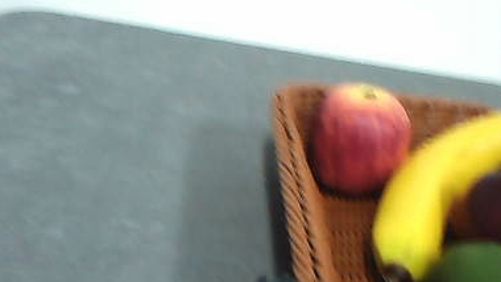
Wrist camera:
To reach the yellow curved banana at <451, 183> starting at the red apple at <361, 136>, which would be the wrong way to move in the image, right or left? left
Which of the yellow curved banana at <451, 183> or the red apple at <361, 136> does not have the other one to its left, from the camera's view? the red apple
